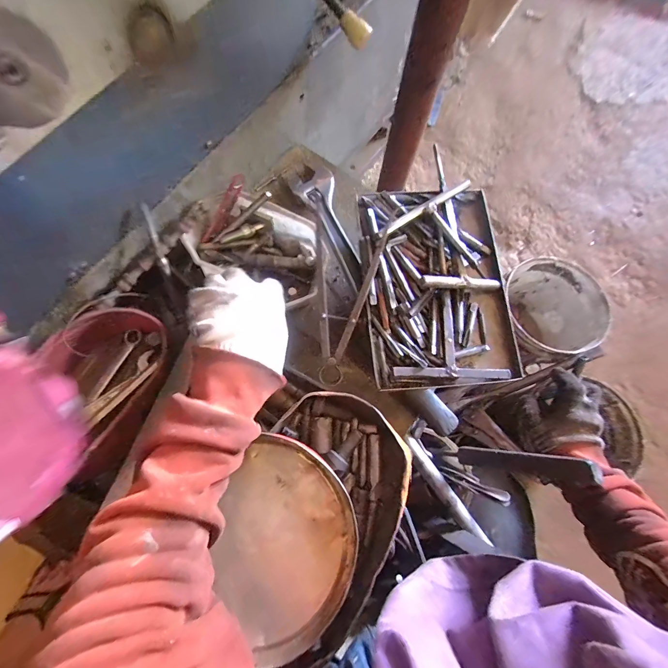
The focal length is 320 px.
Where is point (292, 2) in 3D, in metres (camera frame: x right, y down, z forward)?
(-0.046, -0.366, 0.352)

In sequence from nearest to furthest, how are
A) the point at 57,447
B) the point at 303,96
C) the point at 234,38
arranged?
the point at 57,447 → the point at 234,38 → the point at 303,96

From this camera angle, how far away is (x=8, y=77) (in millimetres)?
165

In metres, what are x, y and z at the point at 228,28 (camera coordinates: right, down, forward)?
(-0.103, -0.300, 0.314)

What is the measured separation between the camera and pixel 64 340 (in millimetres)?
334

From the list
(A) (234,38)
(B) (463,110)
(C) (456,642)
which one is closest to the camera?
(C) (456,642)

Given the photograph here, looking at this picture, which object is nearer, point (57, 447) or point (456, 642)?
point (456, 642)

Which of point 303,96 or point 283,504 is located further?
point 303,96

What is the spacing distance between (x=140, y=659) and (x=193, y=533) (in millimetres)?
66

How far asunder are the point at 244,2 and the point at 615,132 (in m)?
1.000

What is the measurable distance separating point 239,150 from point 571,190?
84.4 cm

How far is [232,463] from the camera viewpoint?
26.8 centimetres

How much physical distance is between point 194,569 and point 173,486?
0.061m

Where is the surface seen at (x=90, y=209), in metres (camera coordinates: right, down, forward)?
(-0.236, -0.121, 0.309)

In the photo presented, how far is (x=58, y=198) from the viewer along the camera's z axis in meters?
0.286

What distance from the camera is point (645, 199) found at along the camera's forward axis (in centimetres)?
77.1

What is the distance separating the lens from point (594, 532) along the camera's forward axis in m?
0.453

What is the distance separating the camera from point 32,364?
306 millimetres

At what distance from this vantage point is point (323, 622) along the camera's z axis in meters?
0.276

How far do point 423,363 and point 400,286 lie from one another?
0.095 m

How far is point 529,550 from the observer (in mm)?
467

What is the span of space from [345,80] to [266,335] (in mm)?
447

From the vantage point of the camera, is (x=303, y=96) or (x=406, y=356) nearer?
(x=406, y=356)
